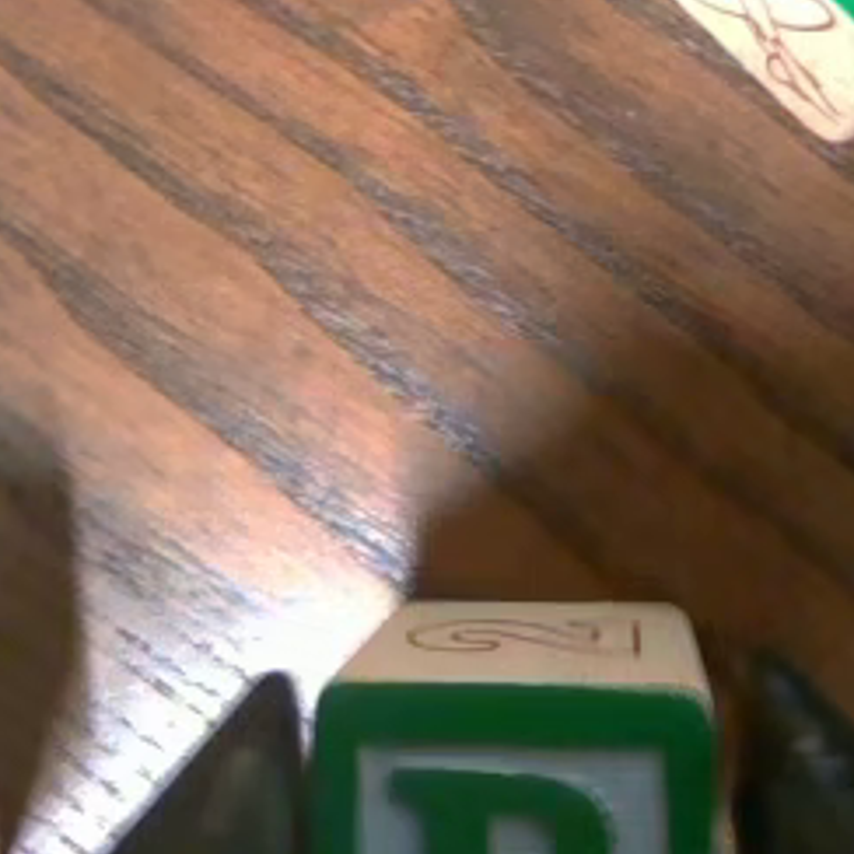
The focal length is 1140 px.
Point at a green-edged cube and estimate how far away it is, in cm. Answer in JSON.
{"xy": [512, 722], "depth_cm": 8.2}
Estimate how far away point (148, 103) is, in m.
0.120
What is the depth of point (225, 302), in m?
0.119
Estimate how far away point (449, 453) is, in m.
0.116
